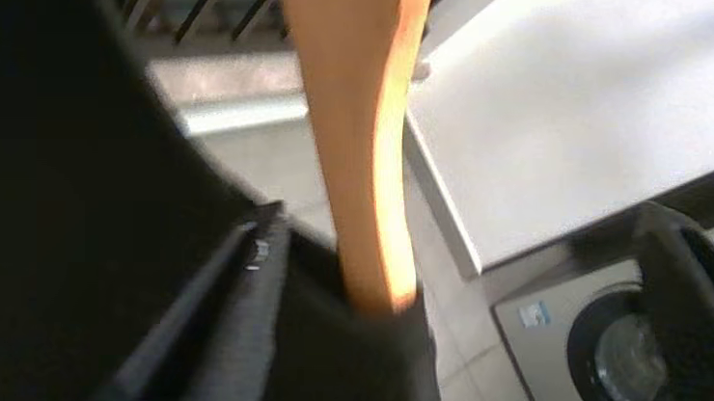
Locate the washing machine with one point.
(619, 356)
